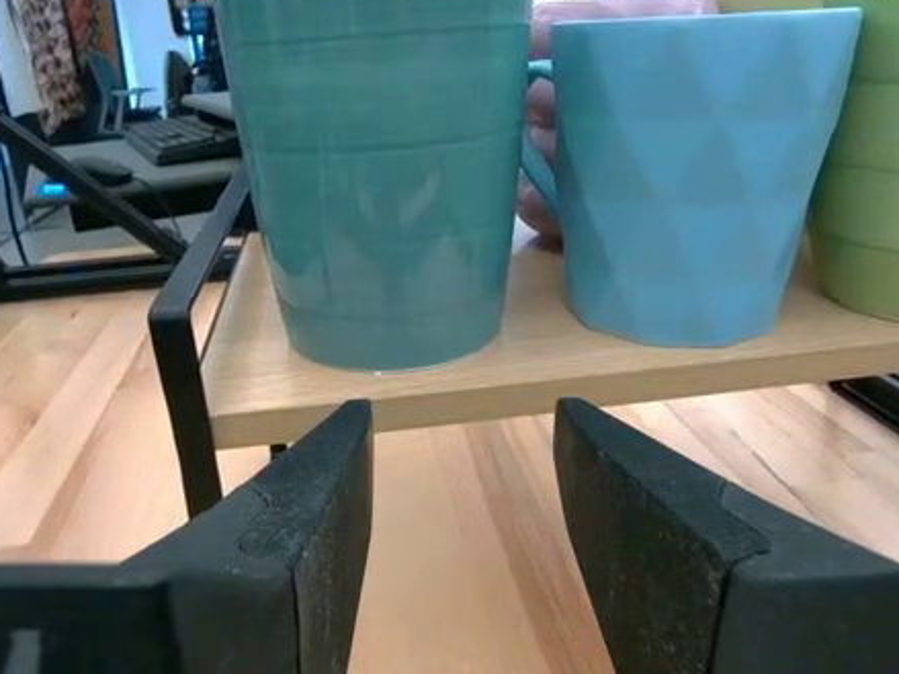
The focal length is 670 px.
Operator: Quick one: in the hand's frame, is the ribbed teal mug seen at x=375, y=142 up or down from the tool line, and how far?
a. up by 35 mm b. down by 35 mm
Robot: a
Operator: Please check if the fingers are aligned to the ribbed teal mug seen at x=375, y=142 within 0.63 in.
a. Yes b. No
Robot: b
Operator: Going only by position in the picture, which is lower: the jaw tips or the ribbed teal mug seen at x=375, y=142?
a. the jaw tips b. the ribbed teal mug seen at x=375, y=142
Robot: a
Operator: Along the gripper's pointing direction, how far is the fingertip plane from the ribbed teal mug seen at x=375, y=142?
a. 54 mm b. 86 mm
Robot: b
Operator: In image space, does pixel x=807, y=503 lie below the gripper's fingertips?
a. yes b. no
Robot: a
